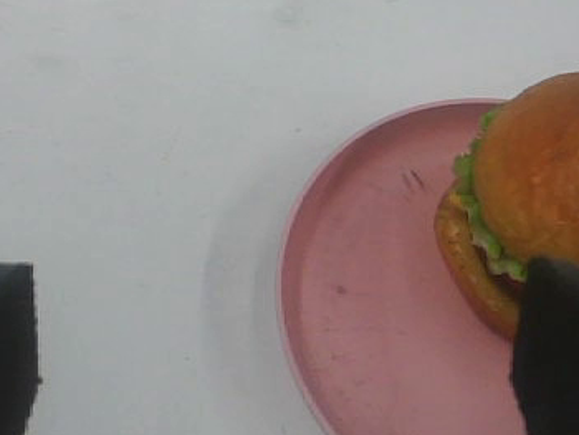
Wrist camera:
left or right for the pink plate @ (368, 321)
Right

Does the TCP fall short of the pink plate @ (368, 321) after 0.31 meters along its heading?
No

